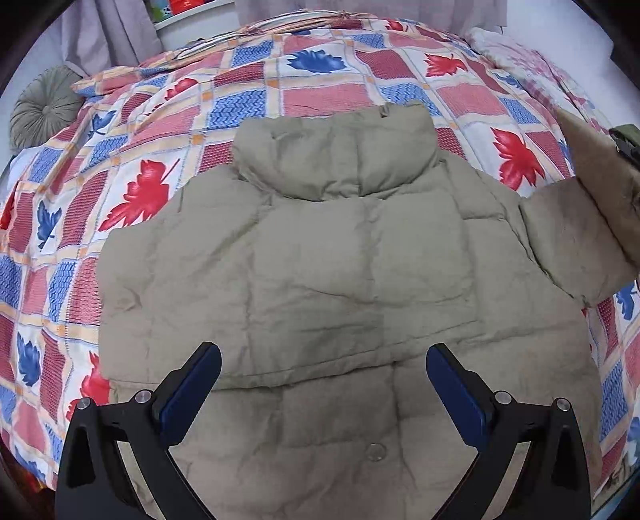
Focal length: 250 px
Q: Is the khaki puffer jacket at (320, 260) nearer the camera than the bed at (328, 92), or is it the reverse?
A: The closer one is the khaki puffer jacket.
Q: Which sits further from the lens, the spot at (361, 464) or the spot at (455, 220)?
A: The spot at (455, 220) lies farther out.
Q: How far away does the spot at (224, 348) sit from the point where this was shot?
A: About 6.8 in from the camera.
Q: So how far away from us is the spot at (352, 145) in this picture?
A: Depth: 9.0 in.
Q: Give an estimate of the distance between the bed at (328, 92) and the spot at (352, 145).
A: I'd say 7.8 in.
